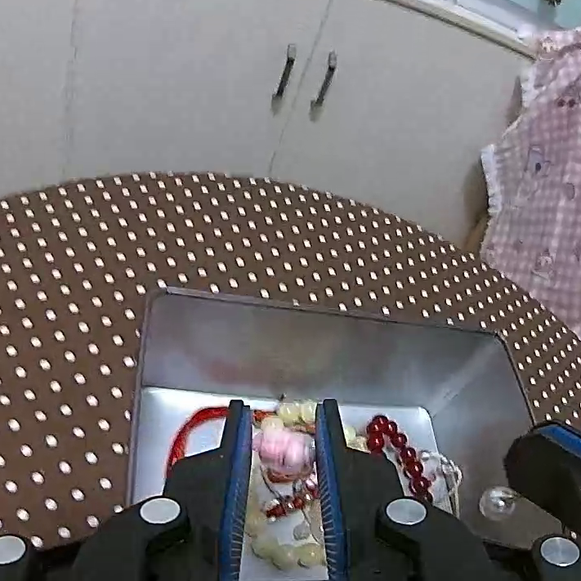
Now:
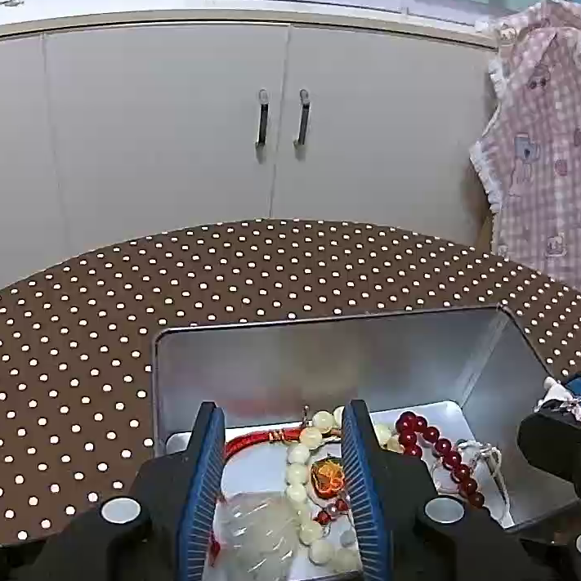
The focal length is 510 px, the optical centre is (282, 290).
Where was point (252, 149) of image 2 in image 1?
[268, 100]
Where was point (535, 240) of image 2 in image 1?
[526, 254]
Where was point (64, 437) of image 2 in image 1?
[32, 371]
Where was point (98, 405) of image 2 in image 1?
[72, 344]
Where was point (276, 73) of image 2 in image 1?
[310, 30]
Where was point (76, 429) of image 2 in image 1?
[45, 365]
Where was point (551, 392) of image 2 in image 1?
moved
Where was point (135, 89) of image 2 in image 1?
[165, 15]
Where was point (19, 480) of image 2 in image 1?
out of view
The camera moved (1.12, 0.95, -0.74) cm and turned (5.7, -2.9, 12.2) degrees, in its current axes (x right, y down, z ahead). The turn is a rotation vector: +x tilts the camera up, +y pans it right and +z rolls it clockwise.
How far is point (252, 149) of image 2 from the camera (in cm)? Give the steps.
Match in image 1: (268, 100)
Lens distortion: too large to triangulate
Depth: about 82.4 cm
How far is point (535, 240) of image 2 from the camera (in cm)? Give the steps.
Match in image 1: (526, 254)
Lens distortion: too large to triangulate
Depth: about 85.3 cm
